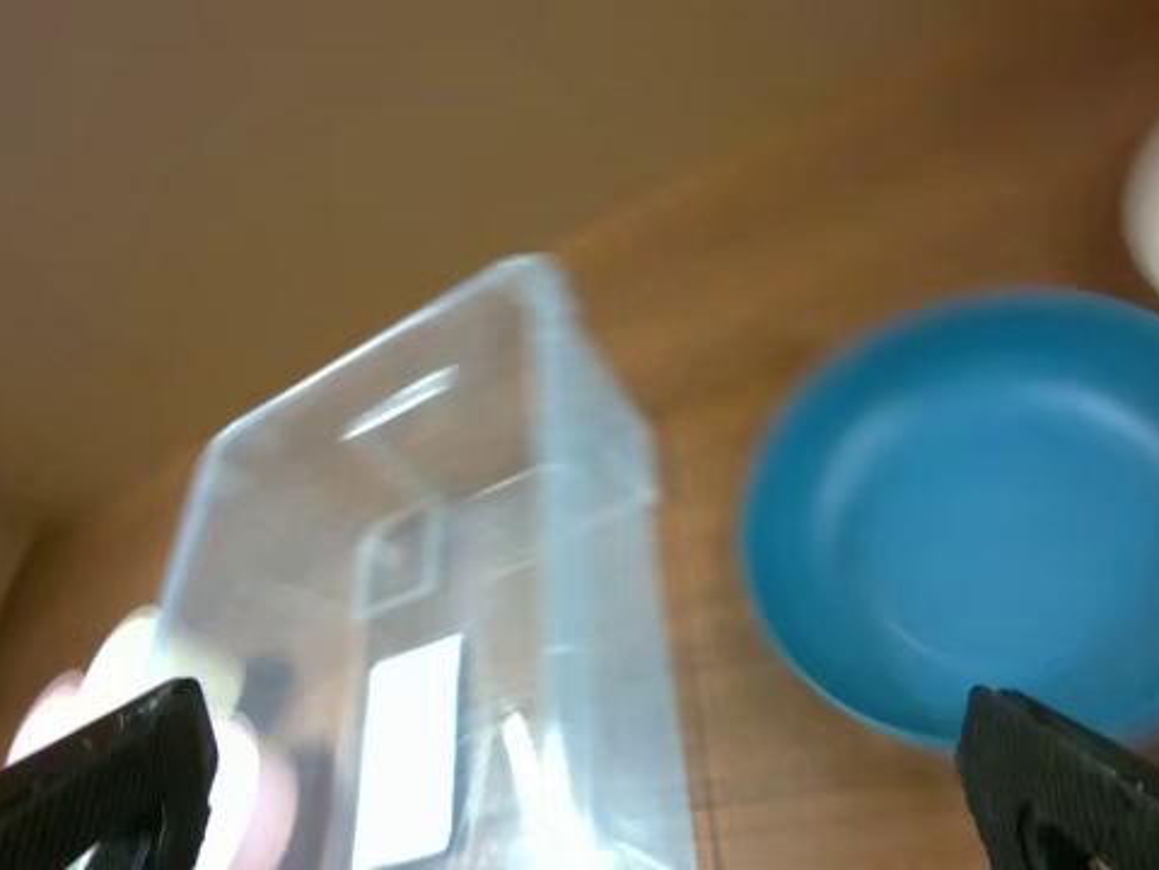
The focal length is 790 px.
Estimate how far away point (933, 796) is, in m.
0.304
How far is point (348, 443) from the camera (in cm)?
51.4
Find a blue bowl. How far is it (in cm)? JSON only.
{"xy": [1029, 523], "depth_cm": 33.7}
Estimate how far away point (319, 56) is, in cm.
55.6
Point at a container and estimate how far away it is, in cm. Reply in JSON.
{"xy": [416, 583], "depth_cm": 52.4}
